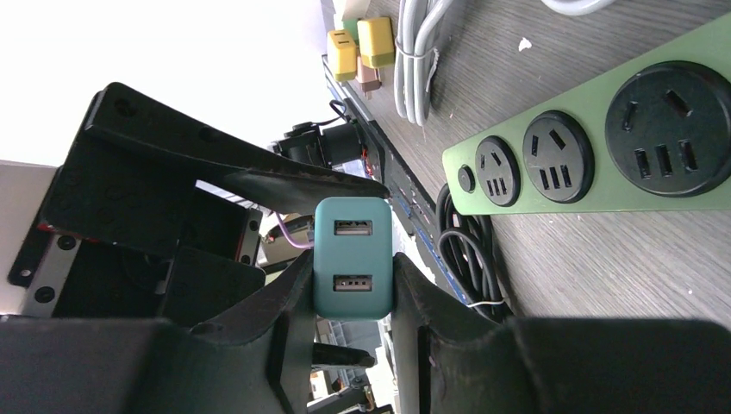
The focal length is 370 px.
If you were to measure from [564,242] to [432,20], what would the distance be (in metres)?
0.144

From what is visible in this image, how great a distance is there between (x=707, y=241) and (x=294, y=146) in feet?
1.643

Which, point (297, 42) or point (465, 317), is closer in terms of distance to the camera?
point (465, 317)

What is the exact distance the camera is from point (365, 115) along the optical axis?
1.908 ft

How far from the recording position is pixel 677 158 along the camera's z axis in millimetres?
97

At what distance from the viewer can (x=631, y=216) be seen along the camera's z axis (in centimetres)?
15.6

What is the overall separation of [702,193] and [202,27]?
2.677 ft

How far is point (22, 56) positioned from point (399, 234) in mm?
738

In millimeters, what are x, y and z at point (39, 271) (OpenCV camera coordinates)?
(-118, 22, 135)

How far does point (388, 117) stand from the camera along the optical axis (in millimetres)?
468

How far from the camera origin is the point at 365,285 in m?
0.117

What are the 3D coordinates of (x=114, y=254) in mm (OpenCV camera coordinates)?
(-105, 18, 158)

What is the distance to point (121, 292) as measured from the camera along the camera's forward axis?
0.516 ft

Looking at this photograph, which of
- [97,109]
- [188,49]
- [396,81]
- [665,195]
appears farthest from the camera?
[188,49]

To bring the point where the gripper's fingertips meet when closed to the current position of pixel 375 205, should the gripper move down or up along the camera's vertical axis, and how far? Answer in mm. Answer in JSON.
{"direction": "up", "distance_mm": 20}

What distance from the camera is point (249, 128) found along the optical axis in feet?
2.881

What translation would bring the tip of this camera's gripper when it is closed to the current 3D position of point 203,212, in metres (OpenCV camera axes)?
(-0.077, -0.018, 0.040)

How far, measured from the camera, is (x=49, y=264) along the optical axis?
0.137 meters

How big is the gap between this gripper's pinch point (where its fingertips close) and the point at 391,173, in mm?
381

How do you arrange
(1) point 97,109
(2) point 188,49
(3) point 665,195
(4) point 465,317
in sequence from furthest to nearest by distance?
(2) point 188,49, (1) point 97,109, (3) point 665,195, (4) point 465,317

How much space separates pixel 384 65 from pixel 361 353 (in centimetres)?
31.6

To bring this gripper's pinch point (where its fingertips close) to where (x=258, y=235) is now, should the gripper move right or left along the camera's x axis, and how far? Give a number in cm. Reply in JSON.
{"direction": "left", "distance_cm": 5.4}

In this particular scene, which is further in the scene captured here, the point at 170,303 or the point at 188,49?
the point at 188,49

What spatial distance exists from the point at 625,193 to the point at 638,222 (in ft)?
0.154

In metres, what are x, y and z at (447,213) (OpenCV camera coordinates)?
(0.071, 0.002, 0.304)

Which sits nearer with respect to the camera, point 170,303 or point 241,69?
point 170,303

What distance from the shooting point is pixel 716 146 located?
0.288 feet
